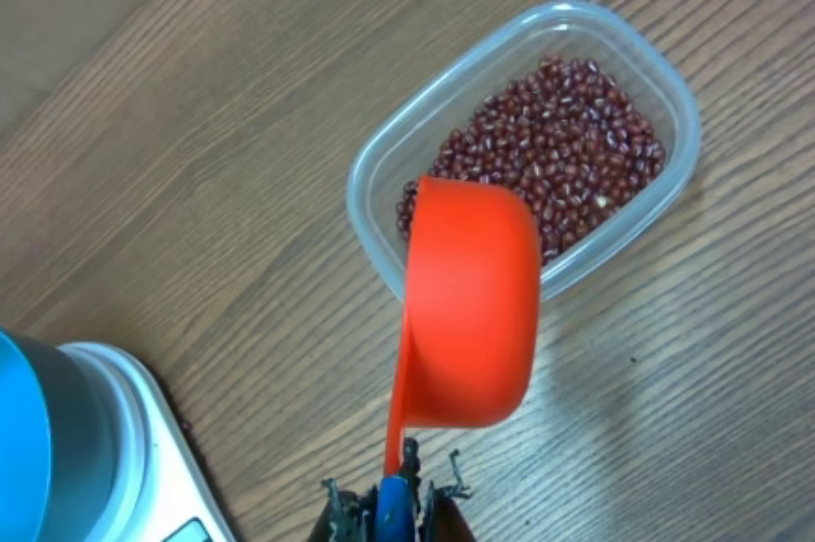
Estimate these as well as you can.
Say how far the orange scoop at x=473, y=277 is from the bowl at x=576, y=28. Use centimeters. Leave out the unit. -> 22
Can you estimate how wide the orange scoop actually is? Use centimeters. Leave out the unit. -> 3
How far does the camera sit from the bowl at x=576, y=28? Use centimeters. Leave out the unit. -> 29
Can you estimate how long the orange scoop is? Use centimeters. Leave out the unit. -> 5
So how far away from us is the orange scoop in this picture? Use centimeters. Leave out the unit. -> 12
